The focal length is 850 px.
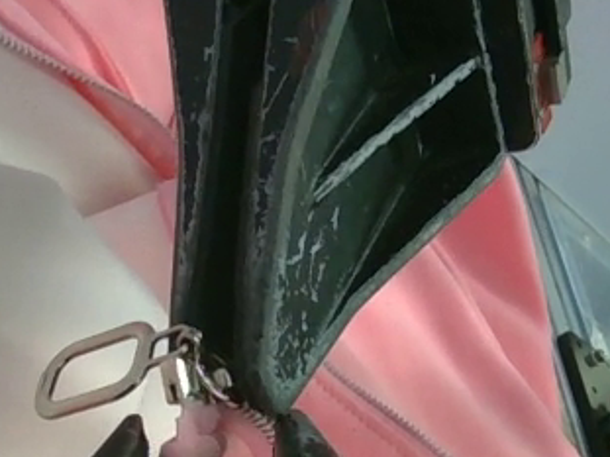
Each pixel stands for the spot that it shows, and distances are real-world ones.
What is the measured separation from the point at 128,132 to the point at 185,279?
19.2 cm

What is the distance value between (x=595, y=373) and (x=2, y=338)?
0.525m

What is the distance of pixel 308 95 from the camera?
13.9cm

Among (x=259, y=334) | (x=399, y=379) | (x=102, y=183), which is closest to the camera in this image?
(x=259, y=334)

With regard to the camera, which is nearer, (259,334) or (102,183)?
(259,334)

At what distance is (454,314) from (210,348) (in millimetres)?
350

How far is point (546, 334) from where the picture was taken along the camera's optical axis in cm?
54.6

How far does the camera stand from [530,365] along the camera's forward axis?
0.520 meters

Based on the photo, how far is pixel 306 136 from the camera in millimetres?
141

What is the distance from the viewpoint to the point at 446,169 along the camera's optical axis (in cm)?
17.9

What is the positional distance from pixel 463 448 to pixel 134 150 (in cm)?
21.5

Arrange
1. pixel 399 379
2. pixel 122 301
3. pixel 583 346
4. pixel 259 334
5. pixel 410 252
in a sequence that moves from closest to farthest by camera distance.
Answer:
pixel 259 334, pixel 410 252, pixel 122 301, pixel 399 379, pixel 583 346

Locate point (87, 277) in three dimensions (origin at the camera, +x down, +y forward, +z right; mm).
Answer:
(13, 228, -60)

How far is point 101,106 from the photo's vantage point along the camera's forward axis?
31.8cm

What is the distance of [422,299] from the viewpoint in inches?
18.65

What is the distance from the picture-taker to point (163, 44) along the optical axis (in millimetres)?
421

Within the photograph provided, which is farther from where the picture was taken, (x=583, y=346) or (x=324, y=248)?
(x=583, y=346)

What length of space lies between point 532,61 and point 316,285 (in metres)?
0.066

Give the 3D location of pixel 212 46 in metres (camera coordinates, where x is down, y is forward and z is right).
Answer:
(-0.031, 0.148, -0.016)

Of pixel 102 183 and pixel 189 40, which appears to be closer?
pixel 189 40

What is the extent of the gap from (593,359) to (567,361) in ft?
0.105

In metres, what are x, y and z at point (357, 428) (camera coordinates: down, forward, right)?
(0.080, 0.336, 0.020)

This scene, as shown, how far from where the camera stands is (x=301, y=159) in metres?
0.141
